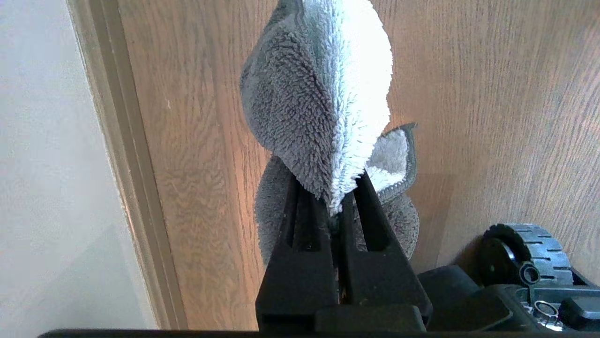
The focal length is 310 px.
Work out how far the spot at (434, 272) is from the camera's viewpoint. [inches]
Estimated at 20.6 inches.
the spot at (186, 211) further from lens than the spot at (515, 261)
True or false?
True
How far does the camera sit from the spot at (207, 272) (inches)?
Close to 23.3 inches.
